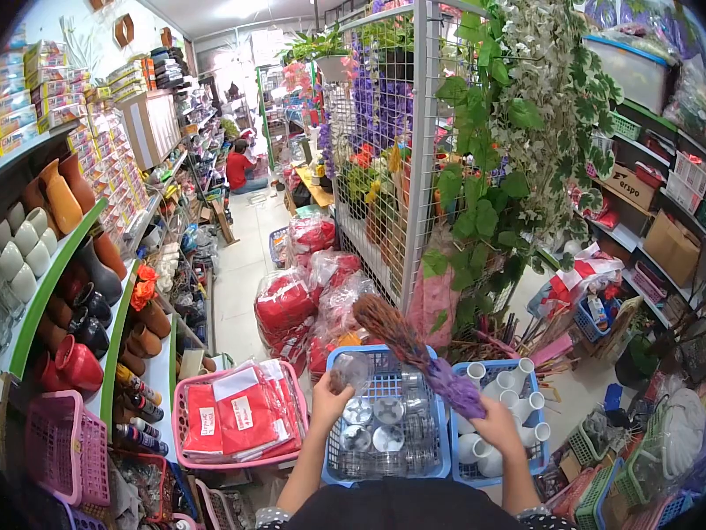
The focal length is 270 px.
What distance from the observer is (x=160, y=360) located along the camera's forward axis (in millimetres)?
1020

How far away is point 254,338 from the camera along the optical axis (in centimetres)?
209.6

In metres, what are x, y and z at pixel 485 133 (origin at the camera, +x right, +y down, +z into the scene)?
(0.335, -0.333, 0.568)

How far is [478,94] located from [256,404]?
990 millimetres

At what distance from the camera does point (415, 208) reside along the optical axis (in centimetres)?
70.6

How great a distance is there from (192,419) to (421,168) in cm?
103.0

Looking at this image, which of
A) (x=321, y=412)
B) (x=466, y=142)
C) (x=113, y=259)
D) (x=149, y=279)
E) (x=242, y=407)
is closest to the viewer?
(x=321, y=412)

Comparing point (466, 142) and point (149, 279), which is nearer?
point (466, 142)

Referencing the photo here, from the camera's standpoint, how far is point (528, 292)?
6.009 ft

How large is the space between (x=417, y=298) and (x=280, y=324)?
2.949ft

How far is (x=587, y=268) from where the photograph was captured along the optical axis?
135.4cm

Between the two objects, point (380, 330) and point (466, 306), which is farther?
point (466, 306)

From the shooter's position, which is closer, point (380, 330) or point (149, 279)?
point (380, 330)

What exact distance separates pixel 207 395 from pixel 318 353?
654mm

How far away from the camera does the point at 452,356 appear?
3.417 ft

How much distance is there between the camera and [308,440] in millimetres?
396

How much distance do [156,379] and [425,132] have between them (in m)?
1.45

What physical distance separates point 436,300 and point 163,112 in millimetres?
2571

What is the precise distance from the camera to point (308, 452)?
0.39 meters

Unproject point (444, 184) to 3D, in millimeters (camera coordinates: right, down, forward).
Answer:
(222, -198, 614)

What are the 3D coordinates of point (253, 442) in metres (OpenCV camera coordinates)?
(-0.271, 0.479, 0.581)

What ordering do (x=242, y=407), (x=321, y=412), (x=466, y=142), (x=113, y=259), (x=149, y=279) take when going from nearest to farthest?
1. (x=321, y=412)
2. (x=466, y=142)
3. (x=242, y=407)
4. (x=113, y=259)
5. (x=149, y=279)

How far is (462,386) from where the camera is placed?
40.4 centimetres
